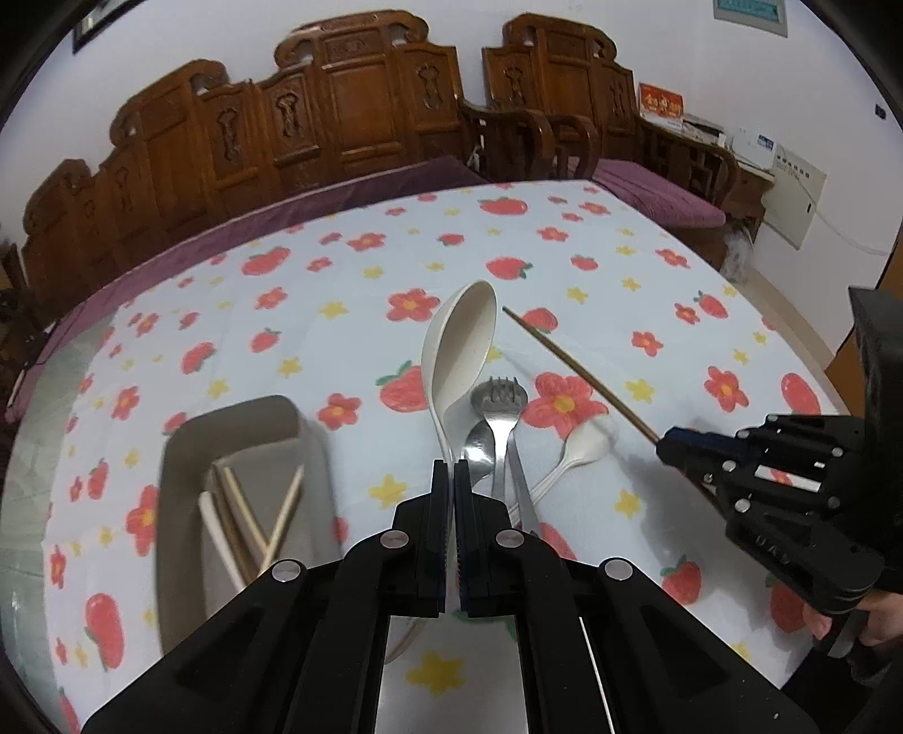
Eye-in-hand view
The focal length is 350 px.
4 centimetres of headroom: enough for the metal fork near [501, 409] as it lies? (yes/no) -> Yes.
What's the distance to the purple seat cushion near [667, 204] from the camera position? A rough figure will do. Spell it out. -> Seventy-six centimetres.
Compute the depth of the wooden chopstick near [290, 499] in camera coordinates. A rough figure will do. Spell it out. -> Twenty-one centimetres.
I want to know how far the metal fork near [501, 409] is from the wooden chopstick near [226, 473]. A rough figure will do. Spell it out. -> Twenty-two centimetres.
